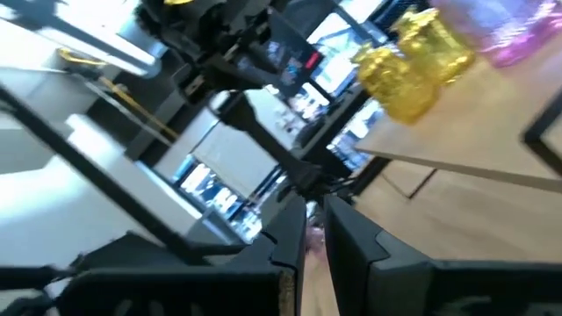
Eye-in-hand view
1. Tell me how far it is between point (384, 217) and point (248, 216). Answer in cm. No need to be exact.
330
2. What depth would a depth sensor at the camera report for point (83, 257), in cm? No need to be exact.
309
3. distance from camera to point (97, 213), in cm? No need to be exact.
362
4. What's the depth to point (248, 216), in cm? No need to be exact.
373
5. Of the two, point (443, 83) and point (420, 146), which is closest to the camera?
point (420, 146)
6. How far off is point (420, 146) from point (468, 229), in cm? No need to be exact.
16
7. Say whether point (384, 217) sits closer to the lens than point (468, 229) does. (Y/N)
N
